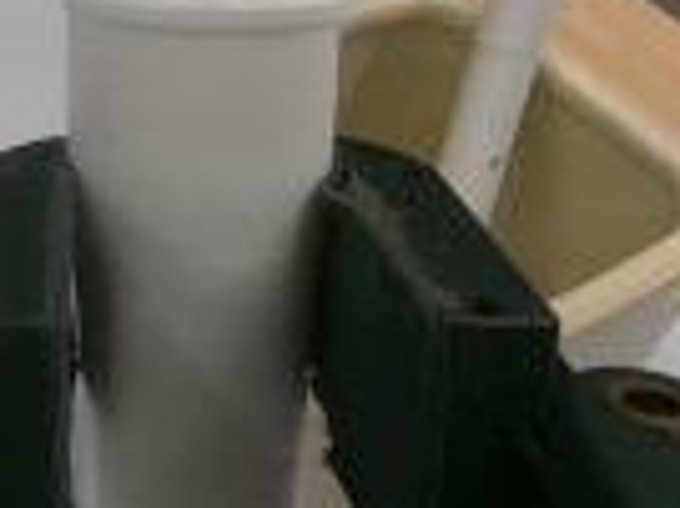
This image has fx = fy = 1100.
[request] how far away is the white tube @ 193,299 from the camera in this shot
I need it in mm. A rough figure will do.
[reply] 92 mm.
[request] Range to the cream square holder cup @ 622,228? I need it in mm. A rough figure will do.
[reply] 227 mm.
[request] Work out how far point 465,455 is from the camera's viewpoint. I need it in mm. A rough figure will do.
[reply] 78 mm.
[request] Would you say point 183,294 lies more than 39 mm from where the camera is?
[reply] Yes.
